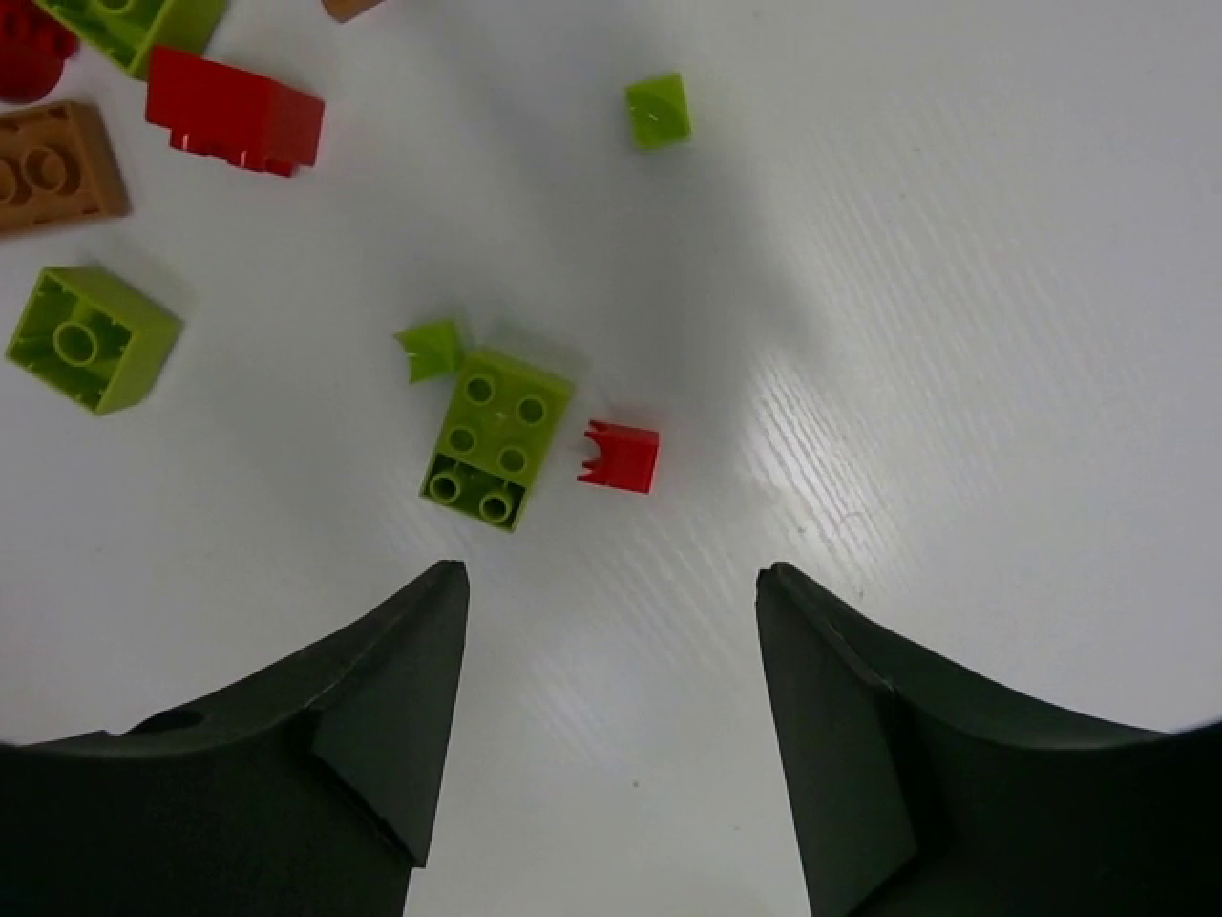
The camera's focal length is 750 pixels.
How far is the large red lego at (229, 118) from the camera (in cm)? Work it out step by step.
True size ≈ 2.4 cm
Edges: (218, 157), (244, 71)
Size in the image = √((244 - 218)² + (157 - 71)²) = 90 px
Distance from the camera = focal length × true size / size in the image = 750 × 2.4 / 90 = 20.0 cm
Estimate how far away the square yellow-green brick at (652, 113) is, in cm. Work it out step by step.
True size ≈ 1.5 cm
Edges: (631, 118), (686, 107)
Size in the image = √((686 - 631)² + (118 - 107)²) = 56 px
Distance from the camera = focal length × true size / size in the image = 750 × 1.5 / 56 = 20.1 cm
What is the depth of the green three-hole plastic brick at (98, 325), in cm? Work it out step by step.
True size ≈ 3.8 cm
Edges: (58, 391), (125, 284)
Size in the image = √((125 - 58)² + (391 - 284)²) = 126 px
Distance from the camera = focal length × true size / size in the image = 750 × 3.8 / 126 = 22.6 cm
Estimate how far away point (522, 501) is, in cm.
22.9
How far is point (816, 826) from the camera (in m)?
0.11
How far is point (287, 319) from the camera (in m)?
0.23
